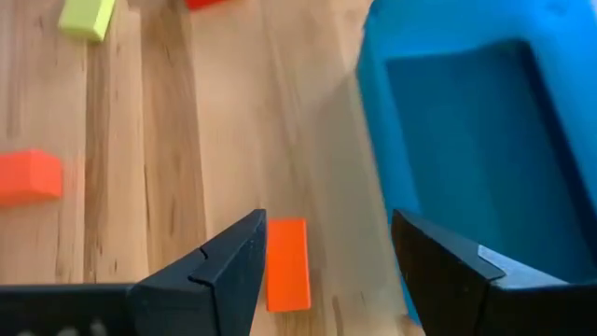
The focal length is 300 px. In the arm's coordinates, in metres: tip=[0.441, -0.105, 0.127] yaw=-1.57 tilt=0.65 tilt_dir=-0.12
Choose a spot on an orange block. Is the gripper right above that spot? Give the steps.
Orange block: at (286, 260)
Spot straight below the gripper: (304, 238)
Offset right in the picture ≈ -0.012 m
Offset up in the picture ≈ -0.014 m
Picture right, in the arm's axes = (cos(yaw), sin(yaw)) = (cos(-1.57), sin(-1.57)) = (0.001, -1.000)
Picture up, in the arm's axes = (-sin(yaw), cos(yaw)) = (1.000, 0.001)
Move = offset right × picture right + offset up × picture up = -0.012 × (0.001, -1.000) + (-0.014) × (1.000, 0.001) = (-0.014, 0.012) m
New position = tip + move = (0.441, -0.105) + (-0.014, 0.012) = (0.427, -0.093) m
Distance to move = √((-0.014)² + 0.012²) = 0.018 m
Lined up (within 0.02 m)? 0.018 < 0.02, so yes
